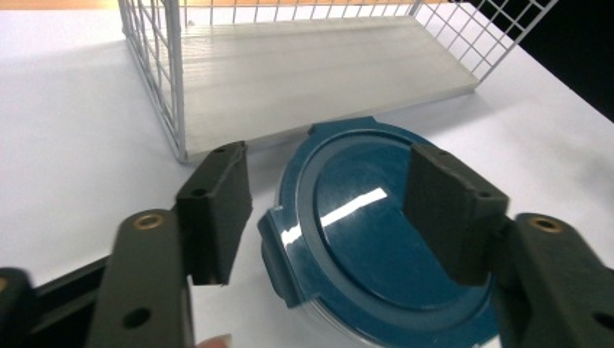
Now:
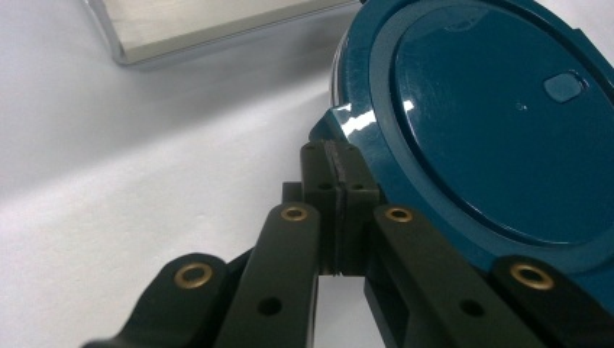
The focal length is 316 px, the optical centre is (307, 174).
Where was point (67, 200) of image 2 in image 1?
hidden
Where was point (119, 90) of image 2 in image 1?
[179, 180]
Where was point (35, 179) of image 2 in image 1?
hidden
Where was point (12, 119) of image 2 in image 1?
[111, 197]
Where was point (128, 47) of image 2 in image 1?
[190, 153]
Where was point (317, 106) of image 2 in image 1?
hidden
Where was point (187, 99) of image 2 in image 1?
hidden
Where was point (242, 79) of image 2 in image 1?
[262, 175]
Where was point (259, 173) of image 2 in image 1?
hidden
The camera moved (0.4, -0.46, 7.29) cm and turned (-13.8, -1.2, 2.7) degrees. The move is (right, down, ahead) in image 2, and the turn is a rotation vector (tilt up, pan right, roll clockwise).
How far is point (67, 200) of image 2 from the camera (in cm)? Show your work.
Same point in image 1: hidden, so can't triangulate
Depth ≈ 13.3 cm
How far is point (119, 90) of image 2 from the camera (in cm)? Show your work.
Same point in image 1: (179, 180)
Lens distortion: small
Without the rotation = (179, 180) rotated by (13.8, 1.2, -2.7) degrees = (183, 109)
Shift in x = 183 − 119 = 64 px
Pixels from centre = 183 − 307 = -124 px
Depth = (focal length × move right − pixels from centre × move ahead) ÷ shift = (316 × 0.4 − (-124) × 7.29) ÷ 64 = (126.4 − (-903.96)) ÷ 64 = 1030.36 ÷ 64 = 16.1 cm
